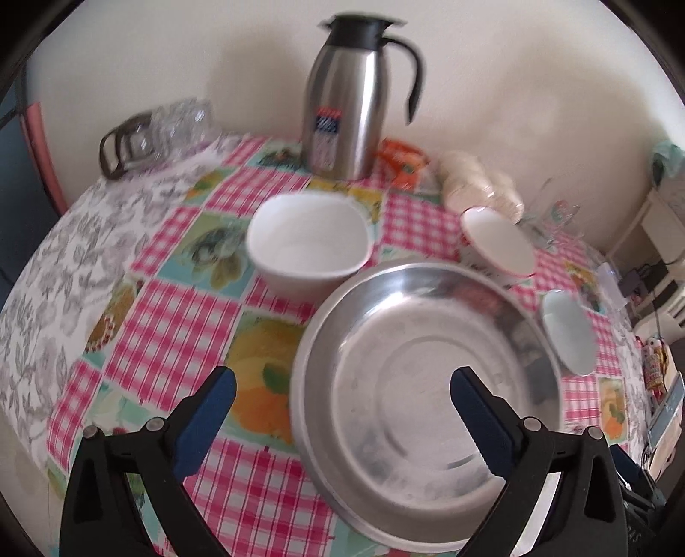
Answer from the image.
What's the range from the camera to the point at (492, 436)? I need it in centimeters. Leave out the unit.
6.6
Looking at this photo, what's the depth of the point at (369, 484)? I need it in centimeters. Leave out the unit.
14.1
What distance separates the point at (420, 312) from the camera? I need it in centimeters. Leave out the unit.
22.7
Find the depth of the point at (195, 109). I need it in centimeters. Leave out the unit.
35.3
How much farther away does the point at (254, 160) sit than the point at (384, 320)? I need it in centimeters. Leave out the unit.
18.1
